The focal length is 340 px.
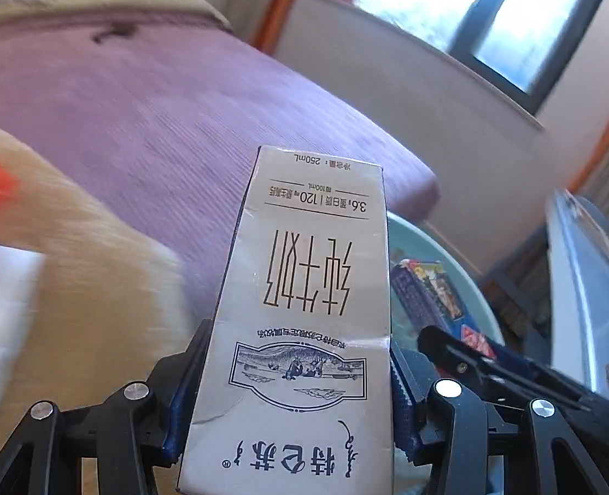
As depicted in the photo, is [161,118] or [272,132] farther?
[272,132]

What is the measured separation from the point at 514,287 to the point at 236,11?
2.50m

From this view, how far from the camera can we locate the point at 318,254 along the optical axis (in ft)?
0.30

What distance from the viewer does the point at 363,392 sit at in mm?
72

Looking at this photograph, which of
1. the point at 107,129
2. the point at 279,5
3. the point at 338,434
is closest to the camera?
the point at 338,434

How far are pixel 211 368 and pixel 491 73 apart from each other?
6.102 feet

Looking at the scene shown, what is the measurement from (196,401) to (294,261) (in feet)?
0.14

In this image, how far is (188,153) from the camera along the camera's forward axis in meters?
0.56

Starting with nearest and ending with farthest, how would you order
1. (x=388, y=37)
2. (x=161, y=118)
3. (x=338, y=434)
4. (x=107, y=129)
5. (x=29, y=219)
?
(x=338, y=434) < (x=29, y=219) < (x=107, y=129) < (x=161, y=118) < (x=388, y=37)

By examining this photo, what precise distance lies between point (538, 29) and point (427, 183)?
3.895 ft

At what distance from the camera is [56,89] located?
0.54 metres

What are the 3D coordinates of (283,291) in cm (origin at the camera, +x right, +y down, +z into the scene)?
(-0.5, 1.1, 8.3)

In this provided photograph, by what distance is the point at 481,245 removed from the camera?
5.343ft

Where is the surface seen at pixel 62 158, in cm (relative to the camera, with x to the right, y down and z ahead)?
(-38.7, -14.2, 42.1)

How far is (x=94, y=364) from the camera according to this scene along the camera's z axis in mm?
109

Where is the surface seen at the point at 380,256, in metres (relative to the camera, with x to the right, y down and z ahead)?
(0.021, 0.002, 0.092)

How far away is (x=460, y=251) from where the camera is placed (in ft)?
5.64

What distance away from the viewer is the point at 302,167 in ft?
0.36

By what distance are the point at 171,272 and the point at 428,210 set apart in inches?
45.66

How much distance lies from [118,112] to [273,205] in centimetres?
64.6

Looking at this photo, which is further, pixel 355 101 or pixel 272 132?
pixel 355 101

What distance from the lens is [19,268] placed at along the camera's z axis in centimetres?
11.0
